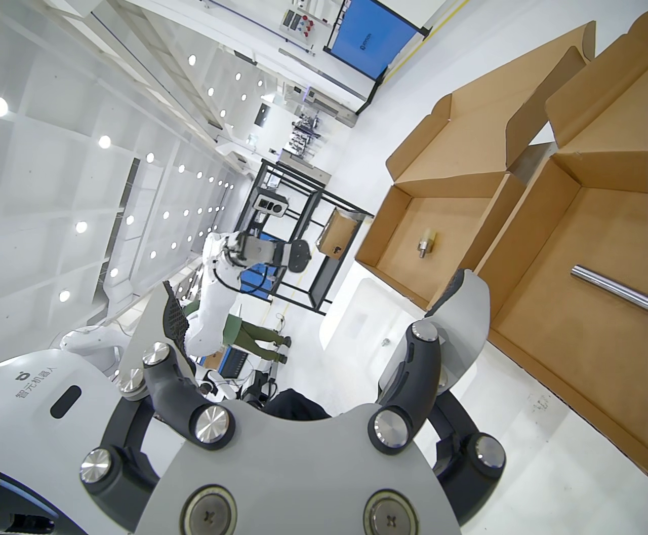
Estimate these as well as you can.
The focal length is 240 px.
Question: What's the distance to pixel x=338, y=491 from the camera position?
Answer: 0.048 m

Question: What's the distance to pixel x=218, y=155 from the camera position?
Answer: 5.762 m

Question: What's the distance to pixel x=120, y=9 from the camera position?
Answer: 2.809 m

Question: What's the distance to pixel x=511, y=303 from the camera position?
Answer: 0.290 m

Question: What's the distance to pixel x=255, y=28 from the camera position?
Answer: 3.250 m

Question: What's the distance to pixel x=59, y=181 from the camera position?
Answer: 2.983 m

